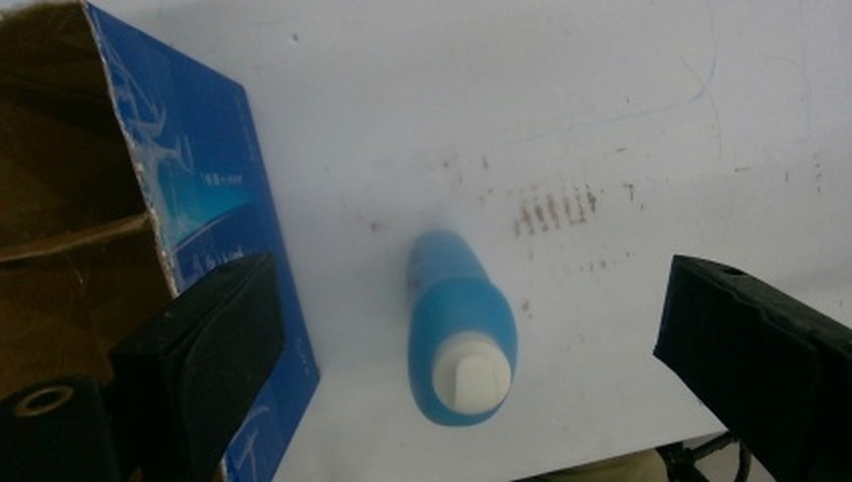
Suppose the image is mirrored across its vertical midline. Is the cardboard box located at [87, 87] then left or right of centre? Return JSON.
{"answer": "right"}
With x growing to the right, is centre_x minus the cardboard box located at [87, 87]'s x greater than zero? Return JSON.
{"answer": "yes"}
